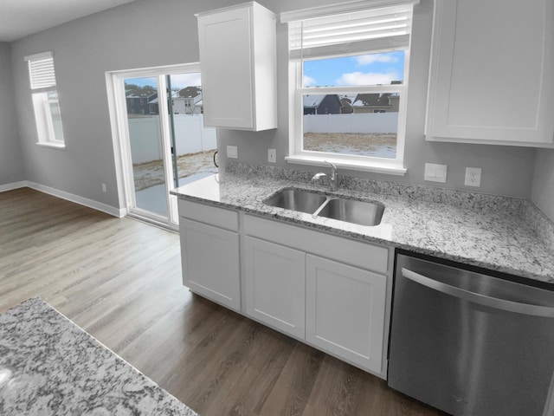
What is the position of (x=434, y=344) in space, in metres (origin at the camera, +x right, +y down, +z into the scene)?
(0.75, 0.65, 1.63)

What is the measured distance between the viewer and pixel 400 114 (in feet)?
7.71

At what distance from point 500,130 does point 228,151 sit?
211 centimetres

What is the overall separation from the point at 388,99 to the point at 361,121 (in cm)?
25

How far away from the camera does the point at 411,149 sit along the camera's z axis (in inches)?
88.9

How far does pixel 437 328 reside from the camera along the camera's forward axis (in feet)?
5.25

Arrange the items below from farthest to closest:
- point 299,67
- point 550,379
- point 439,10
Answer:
point 299,67 > point 439,10 > point 550,379

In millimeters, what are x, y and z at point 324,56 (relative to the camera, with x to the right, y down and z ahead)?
(339, -1085, 2459)

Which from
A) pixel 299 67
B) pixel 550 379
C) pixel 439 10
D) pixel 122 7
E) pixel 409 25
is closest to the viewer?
pixel 550 379

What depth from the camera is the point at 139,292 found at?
2.86 m

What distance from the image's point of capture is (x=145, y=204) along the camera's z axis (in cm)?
455

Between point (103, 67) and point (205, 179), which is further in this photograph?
point (103, 67)

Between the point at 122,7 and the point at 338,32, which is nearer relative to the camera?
the point at 338,32

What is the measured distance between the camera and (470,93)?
1.68m

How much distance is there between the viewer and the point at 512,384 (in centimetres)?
147

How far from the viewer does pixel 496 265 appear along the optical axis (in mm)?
1419

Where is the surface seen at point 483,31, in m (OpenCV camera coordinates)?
(0.96, -0.82, 1.60)

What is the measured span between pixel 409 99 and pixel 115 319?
256 centimetres

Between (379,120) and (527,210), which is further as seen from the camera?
(379,120)

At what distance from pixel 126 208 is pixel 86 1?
8.00ft

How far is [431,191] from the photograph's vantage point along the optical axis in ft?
7.28

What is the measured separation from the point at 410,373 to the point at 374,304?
38 centimetres

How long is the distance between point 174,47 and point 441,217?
2954 mm
